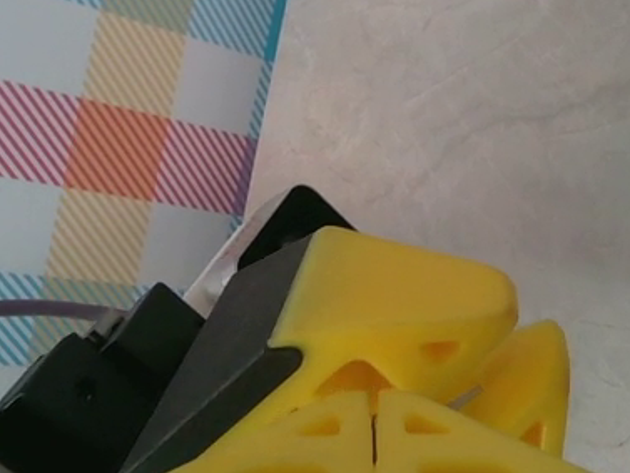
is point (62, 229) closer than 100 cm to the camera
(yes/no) yes
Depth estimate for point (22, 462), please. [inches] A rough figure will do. 5 in
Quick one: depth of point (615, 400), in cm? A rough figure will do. 27 cm
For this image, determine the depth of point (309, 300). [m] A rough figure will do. 0.11 m
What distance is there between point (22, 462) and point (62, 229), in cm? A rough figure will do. 55 cm
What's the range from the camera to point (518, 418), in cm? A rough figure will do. 11 cm
